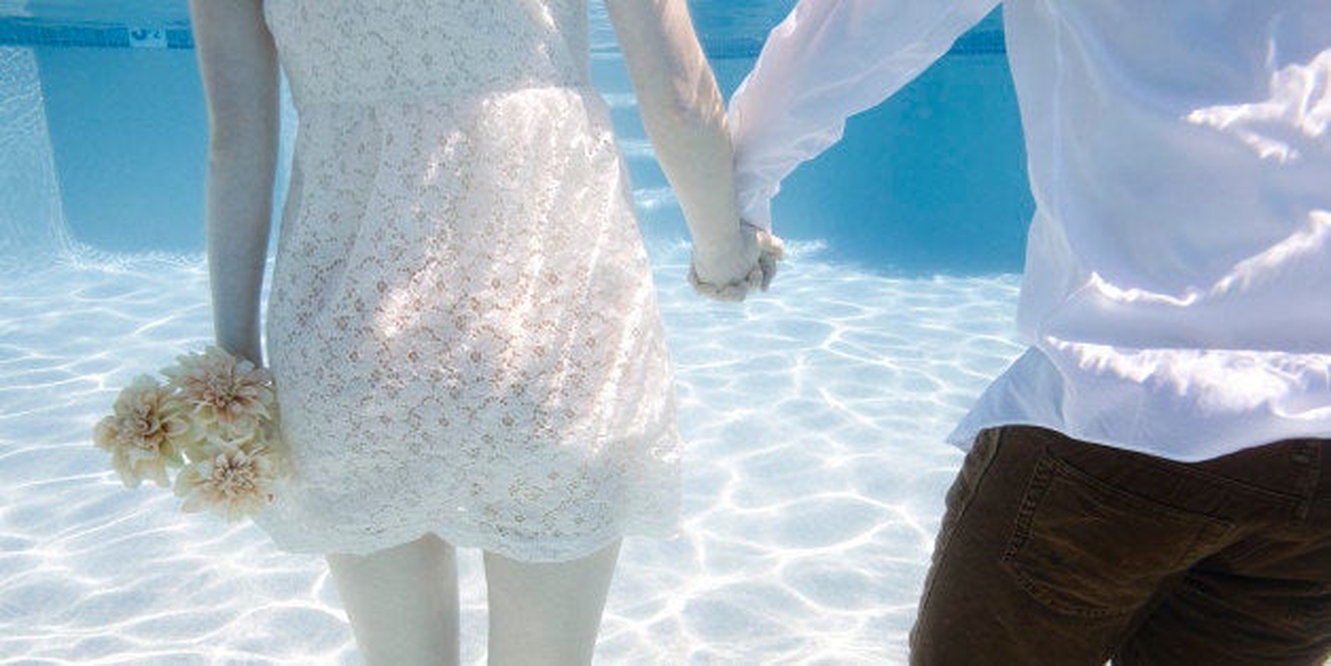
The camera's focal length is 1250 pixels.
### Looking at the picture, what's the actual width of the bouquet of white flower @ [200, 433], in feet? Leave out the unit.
0.6

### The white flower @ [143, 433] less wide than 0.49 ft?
Yes

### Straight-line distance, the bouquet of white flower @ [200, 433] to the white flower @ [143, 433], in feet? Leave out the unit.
0.2

